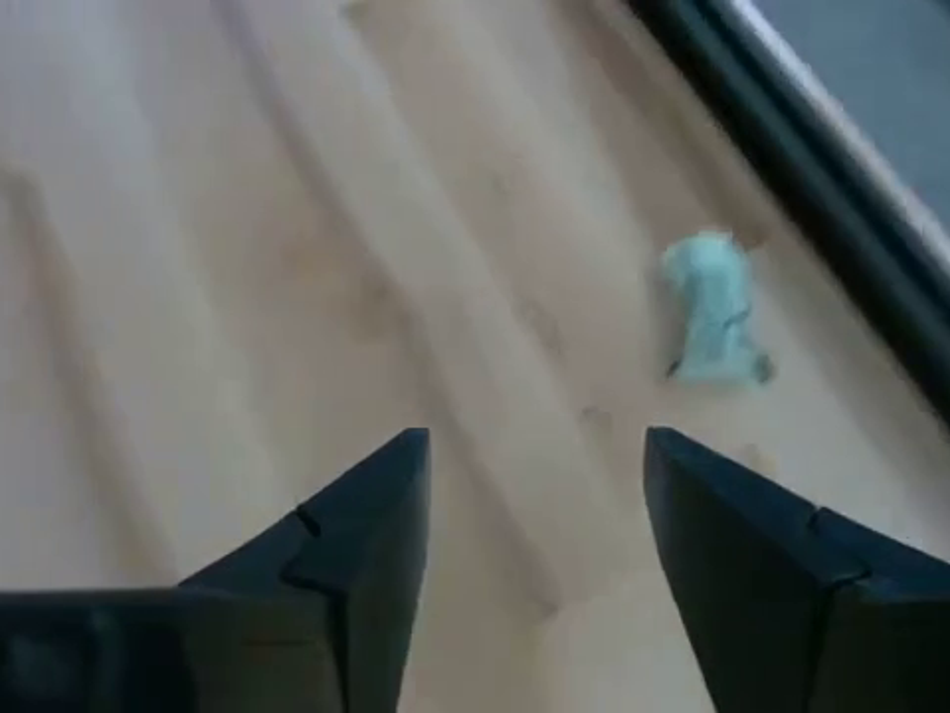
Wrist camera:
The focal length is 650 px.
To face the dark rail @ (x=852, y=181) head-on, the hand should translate 10.4 cm right and 3.5 cm up.
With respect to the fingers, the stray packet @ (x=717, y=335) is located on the right.
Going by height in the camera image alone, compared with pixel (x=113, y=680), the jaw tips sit higher.
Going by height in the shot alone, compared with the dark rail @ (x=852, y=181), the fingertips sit lower.
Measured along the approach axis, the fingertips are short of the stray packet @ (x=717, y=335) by 9.1 cm.
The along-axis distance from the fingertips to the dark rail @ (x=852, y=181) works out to 11.4 cm.
